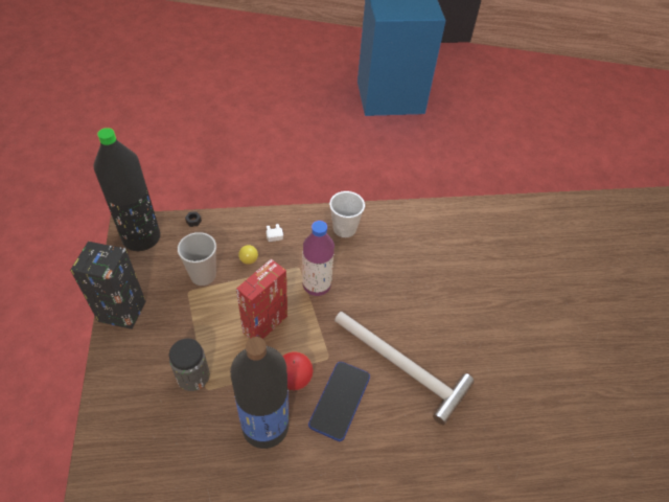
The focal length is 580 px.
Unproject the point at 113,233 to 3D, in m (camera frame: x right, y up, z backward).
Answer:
(-0.514, 0.040, -1.342)

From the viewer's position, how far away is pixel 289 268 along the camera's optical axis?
1.307 meters

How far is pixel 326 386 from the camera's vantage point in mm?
1129

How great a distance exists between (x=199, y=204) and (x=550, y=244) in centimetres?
172.4

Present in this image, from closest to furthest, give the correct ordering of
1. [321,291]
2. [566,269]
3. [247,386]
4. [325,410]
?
[247,386] → [325,410] → [321,291] → [566,269]

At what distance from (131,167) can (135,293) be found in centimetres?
25.2

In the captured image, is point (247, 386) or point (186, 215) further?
point (186, 215)

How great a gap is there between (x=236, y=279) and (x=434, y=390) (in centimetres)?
48.7

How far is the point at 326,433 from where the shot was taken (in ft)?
3.516

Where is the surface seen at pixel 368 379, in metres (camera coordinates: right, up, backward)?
(0.067, -0.253, -1.143)

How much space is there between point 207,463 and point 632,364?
87.7 centimetres

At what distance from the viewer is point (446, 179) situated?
2.844 metres

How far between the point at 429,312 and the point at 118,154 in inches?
28.11

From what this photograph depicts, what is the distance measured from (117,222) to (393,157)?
1889mm

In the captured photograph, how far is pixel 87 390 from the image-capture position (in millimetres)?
1108

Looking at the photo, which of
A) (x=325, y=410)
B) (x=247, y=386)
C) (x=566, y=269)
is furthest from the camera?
(x=566, y=269)

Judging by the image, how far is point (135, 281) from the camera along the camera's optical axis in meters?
1.160

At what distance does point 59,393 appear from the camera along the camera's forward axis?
2.080 metres

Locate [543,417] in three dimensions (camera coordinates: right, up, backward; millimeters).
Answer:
(405, -324, -1120)

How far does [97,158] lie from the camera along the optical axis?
112.6cm

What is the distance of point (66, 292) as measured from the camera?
234.0 centimetres

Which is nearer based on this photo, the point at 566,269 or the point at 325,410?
the point at 325,410
